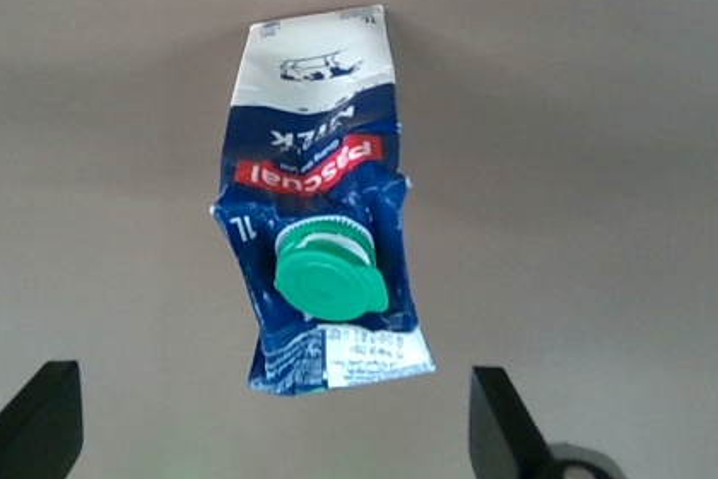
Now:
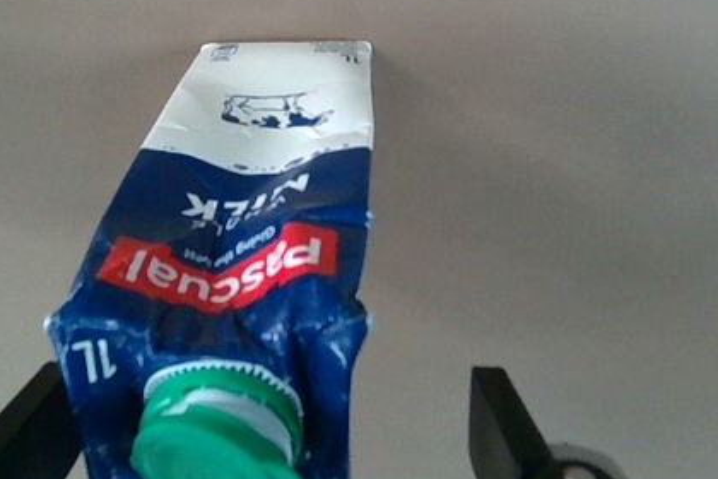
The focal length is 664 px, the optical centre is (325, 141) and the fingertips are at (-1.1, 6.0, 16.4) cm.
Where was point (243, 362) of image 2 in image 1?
[334, 216]
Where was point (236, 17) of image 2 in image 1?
[274, 0]
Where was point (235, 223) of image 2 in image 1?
[308, 144]
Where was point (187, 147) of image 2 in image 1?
[262, 101]
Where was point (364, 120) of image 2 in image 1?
[387, 64]
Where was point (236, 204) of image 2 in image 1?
[306, 133]
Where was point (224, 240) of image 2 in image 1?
[304, 155]
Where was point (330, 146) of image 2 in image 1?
[365, 85]
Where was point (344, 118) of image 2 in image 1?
[371, 65]
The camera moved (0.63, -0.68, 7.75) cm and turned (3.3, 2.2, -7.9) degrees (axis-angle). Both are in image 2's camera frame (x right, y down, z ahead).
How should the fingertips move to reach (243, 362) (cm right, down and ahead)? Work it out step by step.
Same point in image 1: (334, 216)
Lens distortion: small
With the camera's turn undone = (334, 216) rotated by (-3.3, -2.2, 7.9) degrees = (295, 254)
Shift in y = 254 - 362 = -108 px
Pixels from centre = 254 - 141 = 113 px
Depth = (focal length * move down - pixels from centre * move ahead) / shift = (664 * (-0.68) - 113 * 7.75) / (-108) = (-451.52 - 875.75) / (-108) = -1327.27 / (-108) = 12.3 cm
Right of the camera = (x - centre x) * depth / focal length = (243 - 325) * 12.3 / 664 = -1.5 cm
Down from the camera = (y - centre y) * depth / focal length = (362 - 141) * 12.3 / 664 = 4.1 cm
From the fingertips = (right, down, depth) - fingertips = (-1.5, 4.1, 12.3) - (-1.1, 6.0, 16.4) = (-0.4, -1.9, -4.1) cm
Between the fingers? no
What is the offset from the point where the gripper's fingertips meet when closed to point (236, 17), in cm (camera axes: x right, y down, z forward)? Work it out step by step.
Same point in image 1: (274, 0)
Lens distortion: small
With the camera's turn undone = (274, 0) rotated by (-3.3, -2.2, 7.9) degrees = (266, 32)
Shift in x = 266 - 236 = 30 px
Pixels from centre = 266 - 325 = -59 px
Depth = (focal length * move right - pixels from centre * move ahead) / shift = (664 * 0.63 - (-59) * 7.75) / 30 = (418.32 - (-457.25)) / 30 = 875.57 / 30 = 29.2 cm
Right of the camera = (x - centre x) * depth / focal length = (236 - 325) * 29.2 / 664 = -3.9 cm
Down from the camera = (y - centre y) * depth / focal length = (17 - 141) * 29.2 / 664 = -5.5 cm
From the fingertips = (right, down, depth) - fingertips = (-3.9, -5.5, 29.2) - (-1.1, 6.0, 16.4) = (-2.8, -11.5, 12.8) cm
Between the fingers? no
